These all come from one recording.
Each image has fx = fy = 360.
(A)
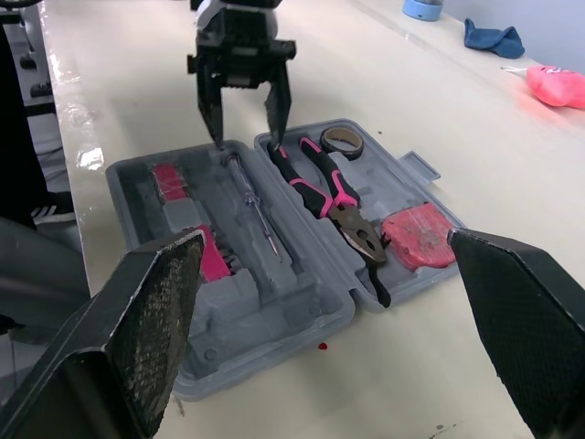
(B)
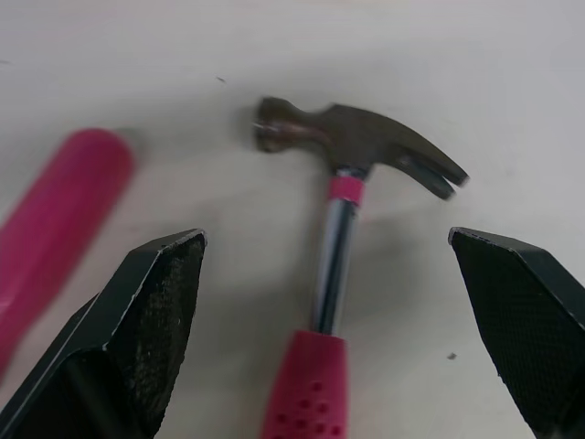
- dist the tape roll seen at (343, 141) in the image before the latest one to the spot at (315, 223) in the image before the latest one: 12.2 cm
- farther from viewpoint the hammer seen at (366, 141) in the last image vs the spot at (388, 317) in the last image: The hammer seen at (366, 141) in the last image
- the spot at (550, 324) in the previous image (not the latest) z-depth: 6.3 cm
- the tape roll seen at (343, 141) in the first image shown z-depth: 35.9 cm
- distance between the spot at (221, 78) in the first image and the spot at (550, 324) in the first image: 27.4 cm
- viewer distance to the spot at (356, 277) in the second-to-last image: 24.5 cm
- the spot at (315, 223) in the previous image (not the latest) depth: 27.4 cm
